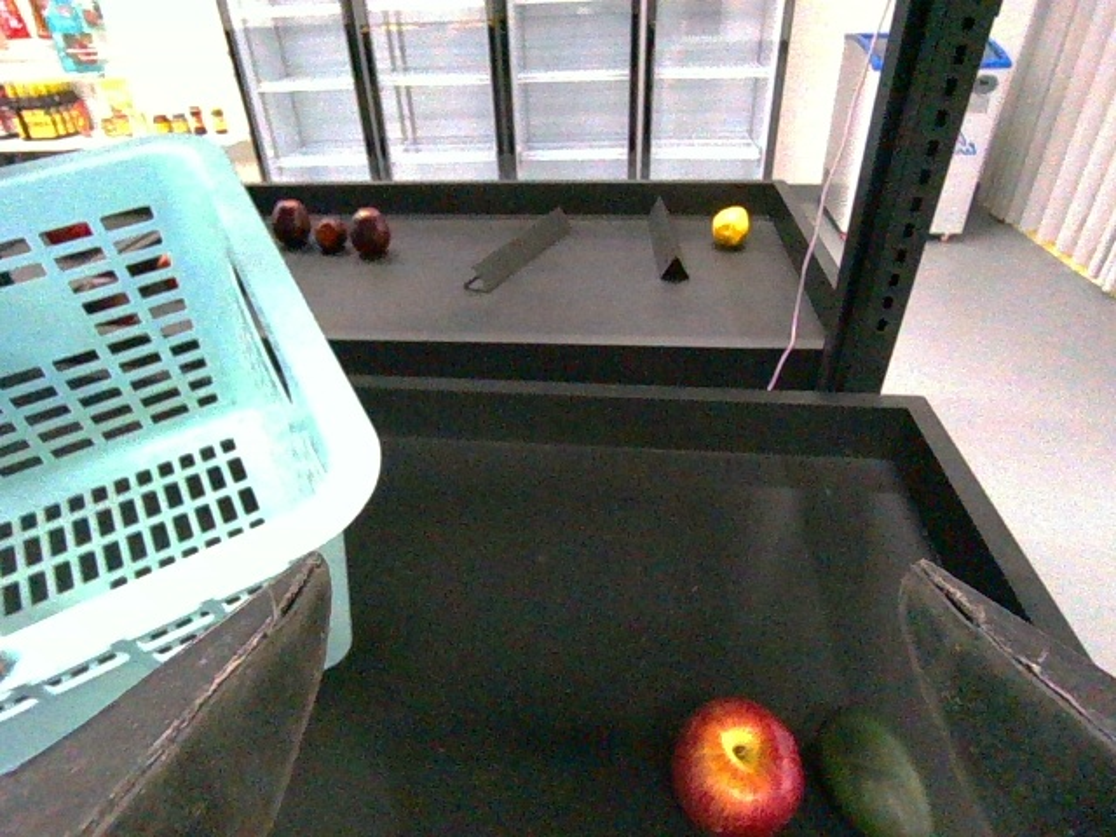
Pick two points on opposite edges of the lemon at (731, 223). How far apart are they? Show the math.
Actual size ≈ 8.0 cm
Edge pixels: (731, 206), (731, 250)
Size in pixels = 250 - 206 = 44 px
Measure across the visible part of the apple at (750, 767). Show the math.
Actual size ≈ 7.8 cm
Edge pixels: (673, 767), (801, 767)
Size in pixels = 801 - 673 = 128 px
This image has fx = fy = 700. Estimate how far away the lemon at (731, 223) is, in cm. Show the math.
Depth = focal length · actual size / size in pixels = 700 · 8.0 / 44 = 127.3 cm
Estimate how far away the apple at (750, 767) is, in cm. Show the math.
Depth = focal length · actual size / size in pixels = 700 · 7.8 / 128 = 42.7 cm
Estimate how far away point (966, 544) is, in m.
0.59
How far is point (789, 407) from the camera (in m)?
0.75
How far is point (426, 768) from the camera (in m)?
0.48
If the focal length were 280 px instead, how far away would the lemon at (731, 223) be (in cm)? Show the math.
Depth = focal length · actual size / size in pixels = 280 · 8.0 / 44 = 50.9 cm
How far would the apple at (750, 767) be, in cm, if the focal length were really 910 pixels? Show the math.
Depth = focal length · actual size / size in pixels = 910 · 7.8 / 128 = 55.5 cm
